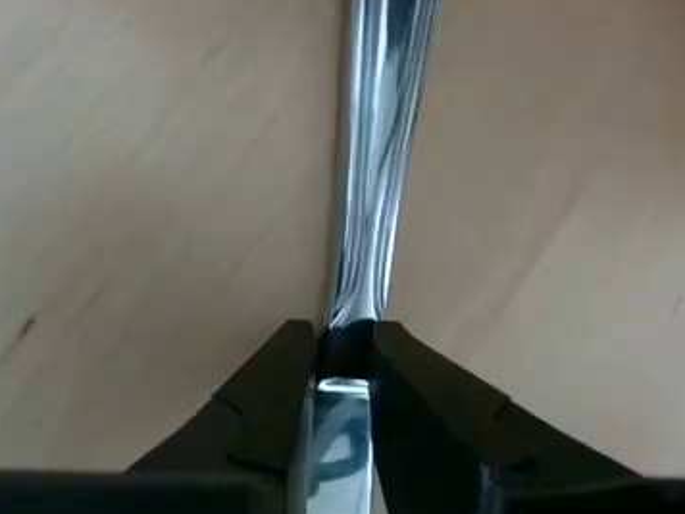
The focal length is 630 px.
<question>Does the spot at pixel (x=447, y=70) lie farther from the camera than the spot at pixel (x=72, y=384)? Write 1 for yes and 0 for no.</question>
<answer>1</answer>
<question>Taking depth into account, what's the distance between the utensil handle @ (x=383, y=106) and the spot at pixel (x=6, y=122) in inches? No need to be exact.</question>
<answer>2</answer>
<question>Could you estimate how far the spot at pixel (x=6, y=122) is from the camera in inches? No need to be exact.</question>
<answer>3</answer>
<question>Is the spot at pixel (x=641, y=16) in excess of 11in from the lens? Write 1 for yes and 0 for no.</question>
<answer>0</answer>
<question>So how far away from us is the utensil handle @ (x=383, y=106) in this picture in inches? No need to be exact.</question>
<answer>4</answer>
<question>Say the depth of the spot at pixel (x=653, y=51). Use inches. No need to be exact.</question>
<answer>5</answer>
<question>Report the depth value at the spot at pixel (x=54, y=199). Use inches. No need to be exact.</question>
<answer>3</answer>
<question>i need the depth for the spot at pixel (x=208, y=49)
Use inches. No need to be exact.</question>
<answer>4</answer>
